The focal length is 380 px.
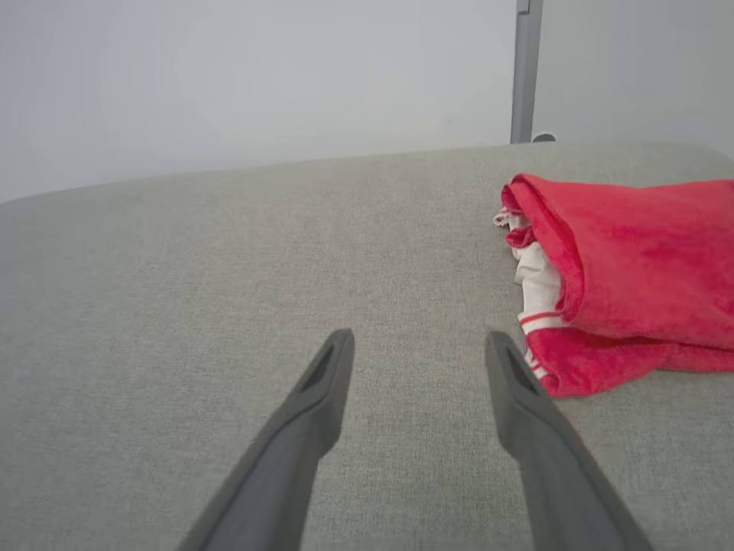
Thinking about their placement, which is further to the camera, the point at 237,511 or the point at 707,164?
the point at 707,164

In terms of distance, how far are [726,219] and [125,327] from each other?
45.2cm

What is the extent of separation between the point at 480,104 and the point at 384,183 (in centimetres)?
32.6

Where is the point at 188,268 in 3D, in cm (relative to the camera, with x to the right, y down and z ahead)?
(-15.9, -0.6, 35.9)

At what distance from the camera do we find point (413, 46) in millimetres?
571

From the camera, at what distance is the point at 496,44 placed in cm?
54.9

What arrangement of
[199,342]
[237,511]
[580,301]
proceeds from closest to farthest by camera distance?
[237,511]
[580,301]
[199,342]

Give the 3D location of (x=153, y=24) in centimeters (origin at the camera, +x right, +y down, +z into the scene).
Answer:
(-32.8, -38.6, 60.5)

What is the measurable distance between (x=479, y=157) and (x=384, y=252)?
0.191 m

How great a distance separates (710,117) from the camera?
0.610 metres

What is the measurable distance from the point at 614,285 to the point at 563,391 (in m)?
0.067

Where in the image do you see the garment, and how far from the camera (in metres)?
(675, 268), 0.209 metres

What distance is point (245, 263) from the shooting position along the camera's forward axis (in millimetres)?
347

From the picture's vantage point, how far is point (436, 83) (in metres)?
0.603

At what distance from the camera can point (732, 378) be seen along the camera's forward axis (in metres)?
0.190

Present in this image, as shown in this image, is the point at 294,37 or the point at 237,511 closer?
the point at 237,511

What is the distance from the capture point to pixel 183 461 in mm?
242

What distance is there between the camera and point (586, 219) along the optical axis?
9.40 inches
